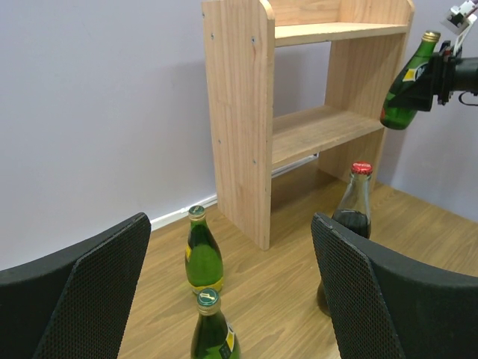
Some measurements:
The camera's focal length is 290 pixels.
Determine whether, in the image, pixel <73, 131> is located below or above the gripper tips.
In the image, pixel <73, 131> is above the gripper tips.
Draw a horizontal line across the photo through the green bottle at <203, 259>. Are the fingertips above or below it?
The fingertips appear above the green bottle at <203, 259> in the photo.
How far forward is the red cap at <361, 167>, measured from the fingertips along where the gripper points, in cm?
17.9 centimetres from the fingertips.
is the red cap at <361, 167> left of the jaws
no
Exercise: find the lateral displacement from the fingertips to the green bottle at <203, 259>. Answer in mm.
Looks like 58 millimetres left.
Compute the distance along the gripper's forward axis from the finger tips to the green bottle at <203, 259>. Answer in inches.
I'd say 5.6 inches.
